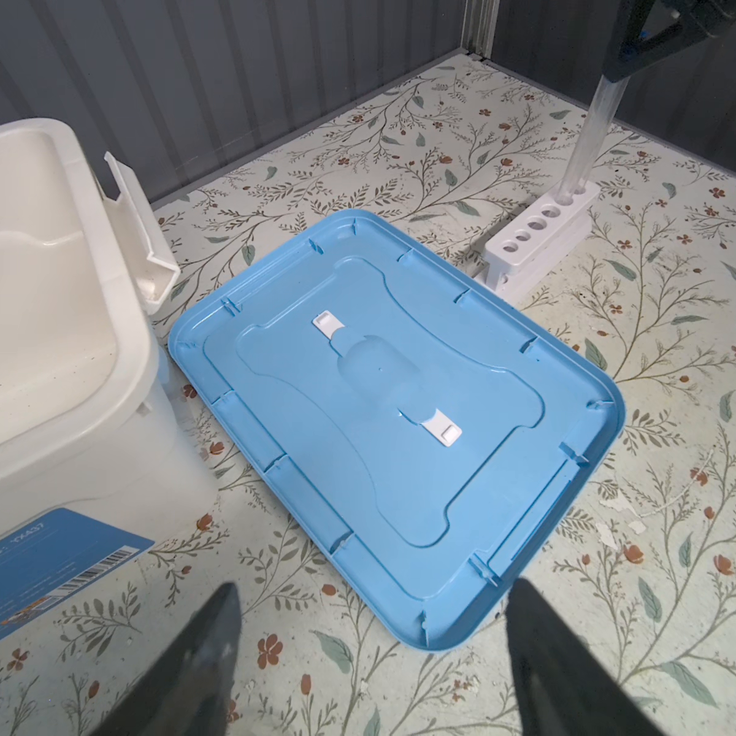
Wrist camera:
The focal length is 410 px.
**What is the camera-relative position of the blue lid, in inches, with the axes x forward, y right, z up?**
(12.8, 1.7, -1.7)

